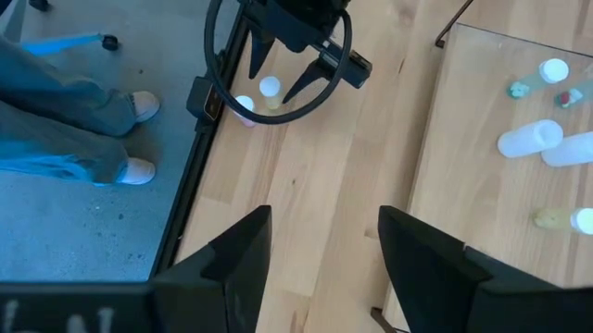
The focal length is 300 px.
tool-frame move to the yellowish bottle @ 557,218 = 11.2 inches to the right; 4.7 inches down; 7.8 inches forward.
the white cap @ 554,70 left-right offset from the fingertips = 10.9 inches to the right.
Hand cam up/down from the gripper's centerline for the white cap @ 554,70 = Up.
the white cap @ 554,70 range from camera = 13.1 inches.
